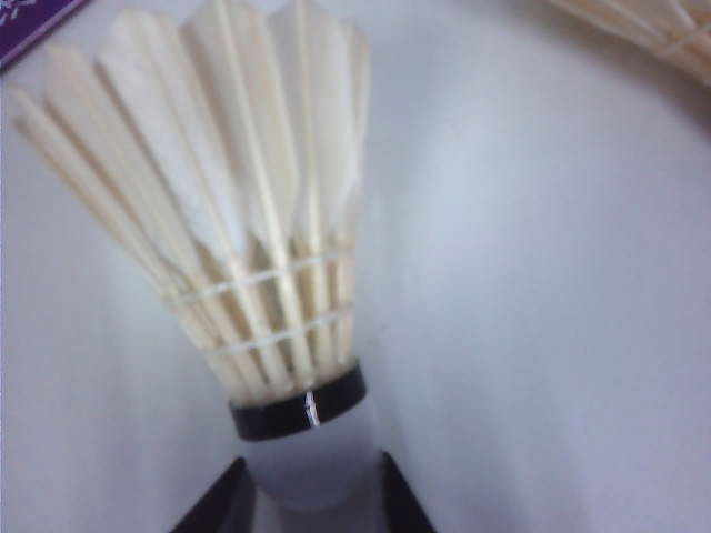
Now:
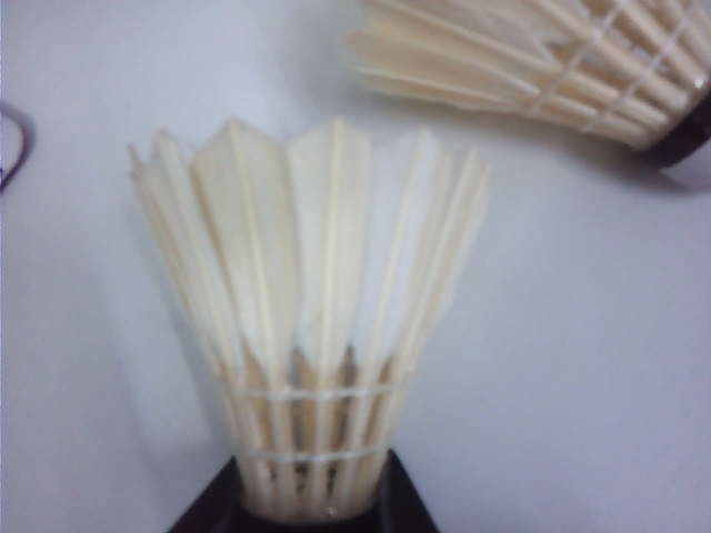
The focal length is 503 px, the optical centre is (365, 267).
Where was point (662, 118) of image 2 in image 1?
out of view
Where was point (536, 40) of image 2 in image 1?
out of view
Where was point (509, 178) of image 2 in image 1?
[617, 111]
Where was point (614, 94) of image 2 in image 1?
out of view
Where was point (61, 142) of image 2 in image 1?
out of view
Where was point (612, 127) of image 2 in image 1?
out of view
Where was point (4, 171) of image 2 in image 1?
out of view
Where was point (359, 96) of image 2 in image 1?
out of view
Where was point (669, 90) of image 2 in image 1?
out of view
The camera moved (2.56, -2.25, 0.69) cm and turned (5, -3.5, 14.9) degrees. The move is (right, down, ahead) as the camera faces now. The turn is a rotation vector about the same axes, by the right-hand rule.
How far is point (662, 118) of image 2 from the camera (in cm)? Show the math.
In image 1: out of view, so can't triangulate
Estimated depth ≈ 9.3 cm
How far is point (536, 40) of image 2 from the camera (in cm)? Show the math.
In image 1: out of view, so can't triangulate
Estimated depth ≈ 8.9 cm
